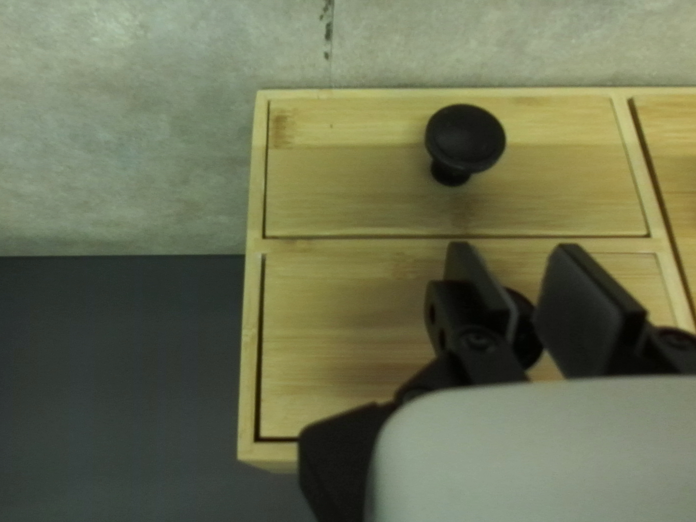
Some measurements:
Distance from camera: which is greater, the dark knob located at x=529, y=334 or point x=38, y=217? point x=38, y=217
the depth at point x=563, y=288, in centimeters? about 15.0 cm
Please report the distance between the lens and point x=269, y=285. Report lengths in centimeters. about 19.0 cm
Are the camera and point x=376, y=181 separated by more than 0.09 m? yes
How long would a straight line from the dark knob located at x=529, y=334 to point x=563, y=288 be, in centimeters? about 3.2 cm
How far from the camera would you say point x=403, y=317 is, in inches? about 7.5 in
